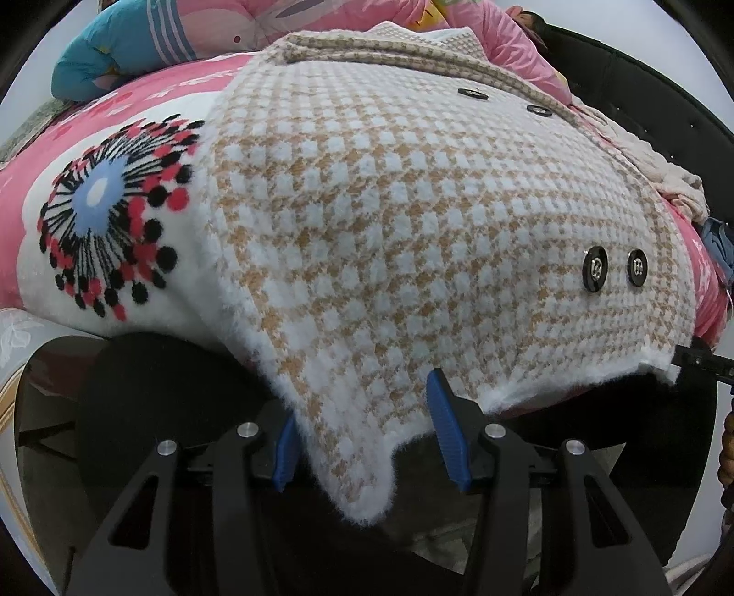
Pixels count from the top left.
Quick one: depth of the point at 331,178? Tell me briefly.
Somewhere near 0.097 metres.
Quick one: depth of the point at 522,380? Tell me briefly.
Somewhere near 0.140 metres.
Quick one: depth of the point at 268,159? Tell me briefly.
Somewhere near 0.092 metres.
